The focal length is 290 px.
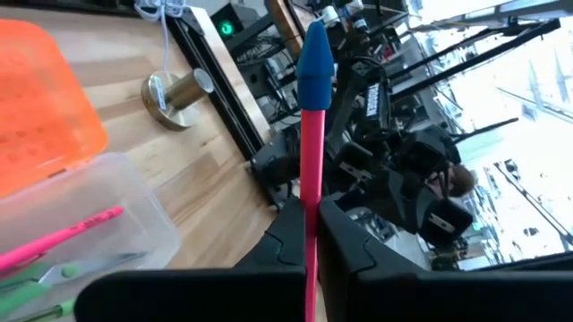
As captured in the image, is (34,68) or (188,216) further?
(188,216)

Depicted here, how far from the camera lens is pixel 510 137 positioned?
14.521ft

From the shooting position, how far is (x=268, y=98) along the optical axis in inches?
103.92

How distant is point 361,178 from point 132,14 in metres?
0.43

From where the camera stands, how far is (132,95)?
0.41 m

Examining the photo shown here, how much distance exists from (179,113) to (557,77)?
200.92 inches

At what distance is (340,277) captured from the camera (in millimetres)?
71

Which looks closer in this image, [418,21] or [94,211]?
[94,211]

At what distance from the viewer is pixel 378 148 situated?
46.5 centimetres

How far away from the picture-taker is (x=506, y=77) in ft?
14.24

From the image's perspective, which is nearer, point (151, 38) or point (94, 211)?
point (94, 211)

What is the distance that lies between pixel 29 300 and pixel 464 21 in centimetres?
397.8

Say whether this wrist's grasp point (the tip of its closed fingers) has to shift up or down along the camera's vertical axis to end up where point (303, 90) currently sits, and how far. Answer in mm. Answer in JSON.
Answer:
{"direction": "up", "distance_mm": 41}

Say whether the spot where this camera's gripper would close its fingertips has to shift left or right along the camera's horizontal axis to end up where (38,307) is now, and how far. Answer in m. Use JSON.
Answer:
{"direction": "left", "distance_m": 0.214}

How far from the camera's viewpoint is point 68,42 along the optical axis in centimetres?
34.9

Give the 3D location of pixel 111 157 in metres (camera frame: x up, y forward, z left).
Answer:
(0.007, 0.316, 0.194)

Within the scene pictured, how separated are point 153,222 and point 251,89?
214.1 centimetres

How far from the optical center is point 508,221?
4.41m

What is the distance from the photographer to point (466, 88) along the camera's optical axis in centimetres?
468.0

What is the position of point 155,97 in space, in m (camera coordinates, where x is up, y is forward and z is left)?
(0.096, 0.419, 0.193)

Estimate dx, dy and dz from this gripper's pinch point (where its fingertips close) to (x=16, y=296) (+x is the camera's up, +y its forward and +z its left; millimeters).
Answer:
(-81, 108, 216)

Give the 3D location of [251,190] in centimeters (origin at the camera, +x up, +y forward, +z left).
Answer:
(-5.2, 57.7, 7.4)

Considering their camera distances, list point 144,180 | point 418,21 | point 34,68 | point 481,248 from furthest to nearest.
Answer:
point 481,248, point 418,21, point 144,180, point 34,68

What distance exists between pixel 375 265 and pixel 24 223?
30.9 centimetres

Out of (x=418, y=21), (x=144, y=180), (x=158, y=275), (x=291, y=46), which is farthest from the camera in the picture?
(x=418, y=21)

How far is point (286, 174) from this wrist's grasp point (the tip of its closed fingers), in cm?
48.3

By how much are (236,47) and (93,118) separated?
1506mm
